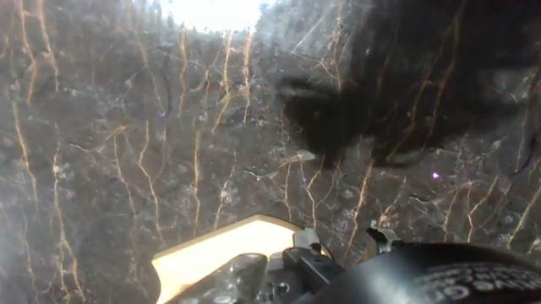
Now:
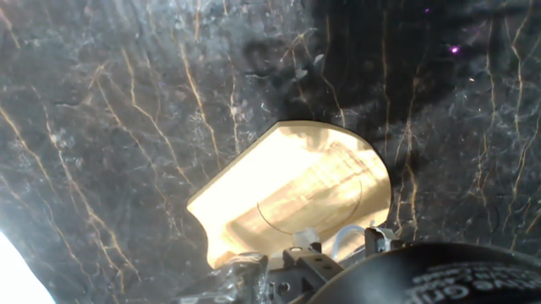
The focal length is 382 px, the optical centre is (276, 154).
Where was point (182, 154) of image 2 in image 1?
[164, 215]
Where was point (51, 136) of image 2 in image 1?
[55, 166]
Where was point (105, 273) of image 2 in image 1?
[53, 292]
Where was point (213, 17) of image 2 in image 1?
[232, 120]
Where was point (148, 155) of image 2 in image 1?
[134, 207]
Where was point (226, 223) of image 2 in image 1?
[183, 284]
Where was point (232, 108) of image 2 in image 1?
[223, 191]
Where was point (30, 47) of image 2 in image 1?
[67, 94]
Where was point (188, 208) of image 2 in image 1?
[153, 261]
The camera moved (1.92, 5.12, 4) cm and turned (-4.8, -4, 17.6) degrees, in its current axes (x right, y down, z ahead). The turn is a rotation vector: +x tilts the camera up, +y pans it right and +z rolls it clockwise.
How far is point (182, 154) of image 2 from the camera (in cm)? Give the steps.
Same point in image 1: (164, 215)
Lens distortion: small
With the camera's turn undone = (164, 215) rotated by (4.8, 4, -17.6) degrees = (211, 208)
Parallax in y = 208 - 154 = 54 px
Pixels from centre = 208 - 154 = 54 px
Depth = (focal length * move down - pixels from centre * move ahead) / parallax = (382 * 5.12 - 54 * 4) / 54 = (1955.84 - 216) / 54 = 1739.84 / 54 = 32.2 cm
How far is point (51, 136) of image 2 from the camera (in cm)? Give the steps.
Same point in image 1: (55, 166)
Lens distortion: small
With the camera's turn undone = (55, 166) rotated by (4.8, 4, -17.6) degrees = (99, 194)
Parallax in y = 194 - 136 = 58 px
Pixels from centre = 194 - 154 = 40 px
Depth = (focal length * move down - pixels from centre * move ahead) / parallax = (382 * 5.12 - 40 * 4) / 58 = (1955.84 - 160) / 58 = 1795.84 / 58 = 31.0 cm
